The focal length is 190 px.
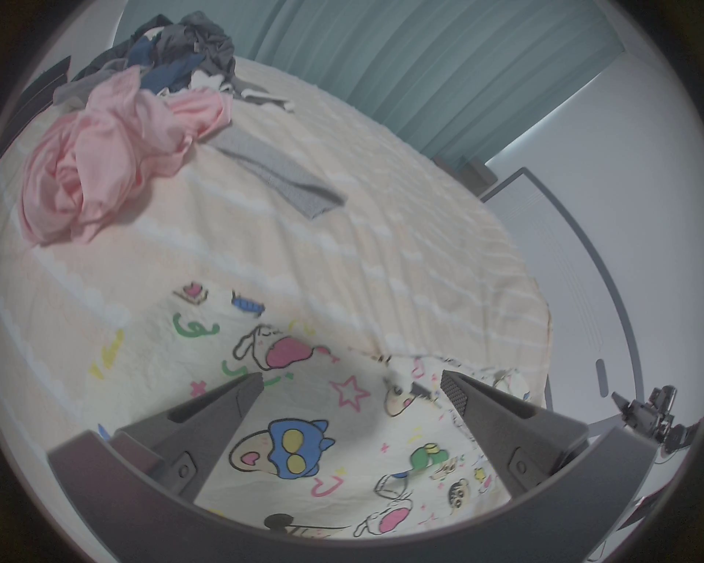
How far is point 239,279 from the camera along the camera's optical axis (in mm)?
142

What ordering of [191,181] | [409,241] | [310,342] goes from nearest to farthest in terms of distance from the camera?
[310,342] < [191,181] < [409,241]

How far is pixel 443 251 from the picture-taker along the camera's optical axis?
0.39m

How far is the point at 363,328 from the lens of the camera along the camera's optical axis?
0.18 m

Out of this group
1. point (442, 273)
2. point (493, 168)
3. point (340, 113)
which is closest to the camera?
point (442, 273)

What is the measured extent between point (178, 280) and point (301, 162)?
241 mm

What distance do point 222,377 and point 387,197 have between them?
371 mm

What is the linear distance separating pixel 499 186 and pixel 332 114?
1255mm

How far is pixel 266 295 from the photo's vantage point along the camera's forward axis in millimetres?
148

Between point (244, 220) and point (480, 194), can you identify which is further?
point (480, 194)

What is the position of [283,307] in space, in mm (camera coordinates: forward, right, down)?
(152, -57, 22)

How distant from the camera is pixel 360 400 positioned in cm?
10.8

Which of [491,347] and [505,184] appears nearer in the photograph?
[491,347]

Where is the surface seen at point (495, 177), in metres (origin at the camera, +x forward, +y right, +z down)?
(1.099, 1.078, -0.784)

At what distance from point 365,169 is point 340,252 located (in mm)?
263

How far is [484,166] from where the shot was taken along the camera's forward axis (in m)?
1.16

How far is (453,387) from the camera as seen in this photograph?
0.257 ft

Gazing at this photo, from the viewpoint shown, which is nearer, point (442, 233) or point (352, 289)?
point (352, 289)

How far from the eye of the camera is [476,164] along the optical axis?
3.948 ft

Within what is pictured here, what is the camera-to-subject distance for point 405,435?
0.12 meters

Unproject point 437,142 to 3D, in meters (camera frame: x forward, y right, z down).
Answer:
(1.130, 0.630, -1.021)

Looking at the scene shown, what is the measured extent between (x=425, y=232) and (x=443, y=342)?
0.766 ft

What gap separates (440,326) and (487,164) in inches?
66.85
